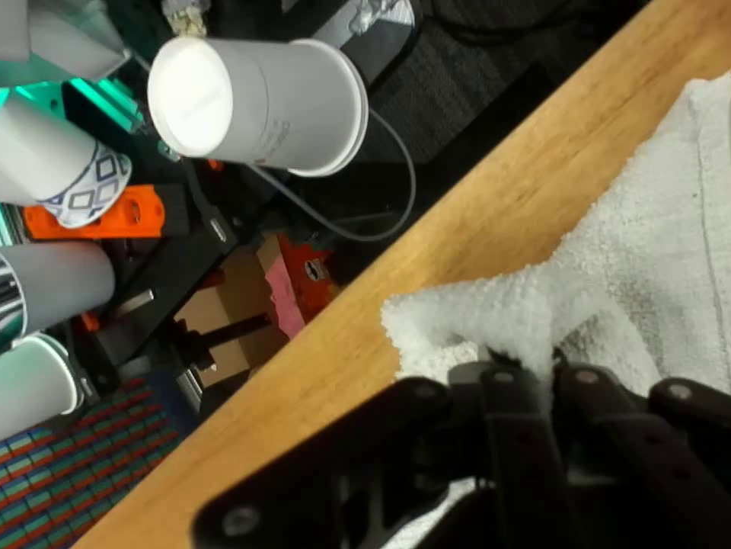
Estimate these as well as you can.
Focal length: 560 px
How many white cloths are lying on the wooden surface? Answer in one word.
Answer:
One
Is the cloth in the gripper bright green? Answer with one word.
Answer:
No
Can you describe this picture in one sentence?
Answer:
A black robotic gripper holds a white cloth on a wooden surface, with several pale cups, cables and other clutter beyond its edge.
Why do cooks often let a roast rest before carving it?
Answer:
Resting helps the meat hold on to more of its juices when it is sliced.
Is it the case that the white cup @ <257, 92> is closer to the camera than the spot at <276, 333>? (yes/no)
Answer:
yes
